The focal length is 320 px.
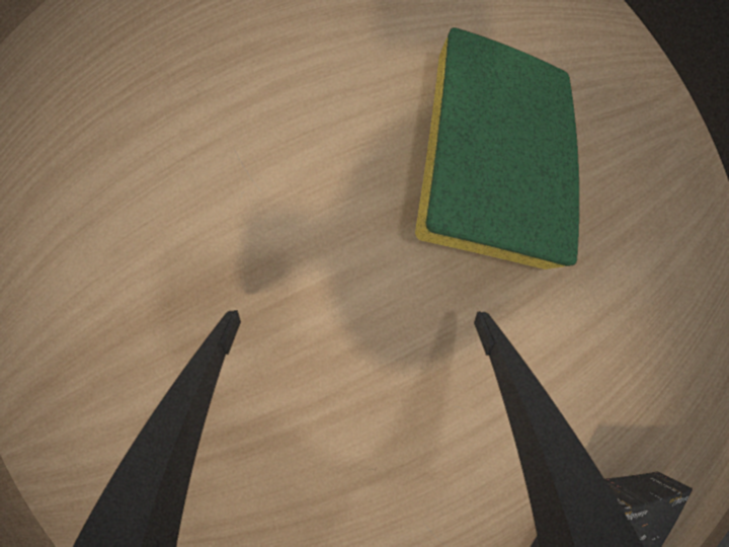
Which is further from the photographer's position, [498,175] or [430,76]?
[430,76]

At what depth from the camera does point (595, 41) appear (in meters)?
0.164

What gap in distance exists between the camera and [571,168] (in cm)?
12.4

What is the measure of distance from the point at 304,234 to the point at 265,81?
86 millimetres

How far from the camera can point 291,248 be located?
0.136 metres

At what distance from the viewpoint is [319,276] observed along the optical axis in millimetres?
137

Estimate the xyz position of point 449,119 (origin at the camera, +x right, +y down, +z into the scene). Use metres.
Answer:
(0.035, -0.064, 0.120)

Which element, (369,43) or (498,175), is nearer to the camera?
(498,175)

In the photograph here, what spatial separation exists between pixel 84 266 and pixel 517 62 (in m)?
0.250

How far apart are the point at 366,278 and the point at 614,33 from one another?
1.024 ft

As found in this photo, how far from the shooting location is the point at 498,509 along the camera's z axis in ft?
0.442

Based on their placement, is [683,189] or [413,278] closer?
[413,278]

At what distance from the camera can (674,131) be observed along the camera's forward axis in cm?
16.6

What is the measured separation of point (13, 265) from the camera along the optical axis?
4.78 inches

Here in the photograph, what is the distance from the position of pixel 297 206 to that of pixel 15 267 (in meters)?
0.201

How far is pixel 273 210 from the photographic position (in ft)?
0.449

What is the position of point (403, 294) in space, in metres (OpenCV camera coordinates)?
(0.017, 0.009, 0.139)

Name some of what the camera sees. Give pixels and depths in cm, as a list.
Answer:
- sponge (501, 156): 12.1 cm
